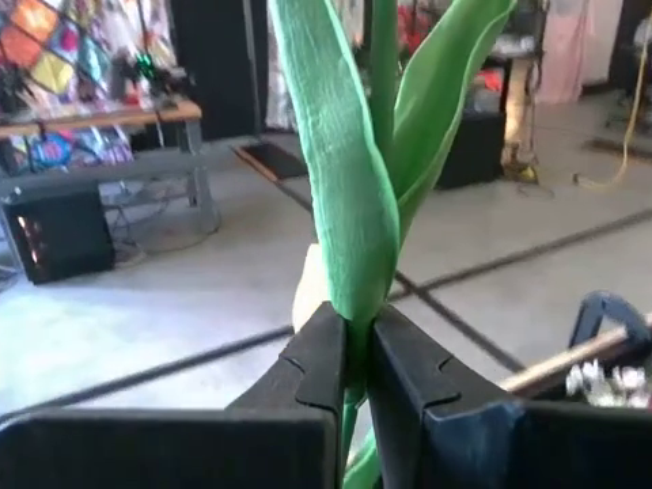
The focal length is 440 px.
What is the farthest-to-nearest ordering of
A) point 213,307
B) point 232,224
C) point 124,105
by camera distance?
point 232,224 → point 124,105 → point 213,307

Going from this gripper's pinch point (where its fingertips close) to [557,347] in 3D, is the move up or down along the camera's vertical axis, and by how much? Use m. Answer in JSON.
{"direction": "down", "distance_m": 0.425}

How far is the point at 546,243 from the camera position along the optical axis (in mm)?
2789

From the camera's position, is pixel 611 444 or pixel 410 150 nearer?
pixel 611 444

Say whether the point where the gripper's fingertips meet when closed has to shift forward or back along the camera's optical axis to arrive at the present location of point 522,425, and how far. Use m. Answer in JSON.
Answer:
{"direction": "back", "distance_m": 0.072}

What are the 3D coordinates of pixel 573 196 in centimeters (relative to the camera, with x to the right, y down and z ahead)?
(194.8, -37.9, 349.9)

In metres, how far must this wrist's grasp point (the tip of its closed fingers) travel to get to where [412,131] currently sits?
0.052

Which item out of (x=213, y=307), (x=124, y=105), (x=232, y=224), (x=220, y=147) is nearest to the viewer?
(x=213, y=307)

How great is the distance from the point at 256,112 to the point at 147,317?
3.690 metres

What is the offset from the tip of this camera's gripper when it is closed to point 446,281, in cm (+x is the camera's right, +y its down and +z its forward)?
(65.0, 18.5, 231.9)

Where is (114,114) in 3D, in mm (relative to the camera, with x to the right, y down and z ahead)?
(-1258, -773, 2580)

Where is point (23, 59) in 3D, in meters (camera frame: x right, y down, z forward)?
(-2.800, -1.719, 3.973)

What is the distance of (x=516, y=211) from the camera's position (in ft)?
10.734

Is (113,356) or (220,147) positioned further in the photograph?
(220,147)

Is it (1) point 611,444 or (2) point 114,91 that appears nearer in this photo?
(1) point 611,444

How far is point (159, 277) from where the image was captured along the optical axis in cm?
254.7

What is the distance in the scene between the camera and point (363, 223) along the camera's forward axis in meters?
0.096

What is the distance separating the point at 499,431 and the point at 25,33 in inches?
203.04

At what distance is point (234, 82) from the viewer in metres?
5.071

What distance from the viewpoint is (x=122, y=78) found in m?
2.898

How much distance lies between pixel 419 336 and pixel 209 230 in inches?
124.24

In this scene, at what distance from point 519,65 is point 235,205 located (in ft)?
9.672

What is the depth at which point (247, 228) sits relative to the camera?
3.140m

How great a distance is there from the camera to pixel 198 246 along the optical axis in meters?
2.907

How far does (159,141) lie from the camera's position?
3.027 meters

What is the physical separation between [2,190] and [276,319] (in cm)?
173.9

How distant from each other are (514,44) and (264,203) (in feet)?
8.499
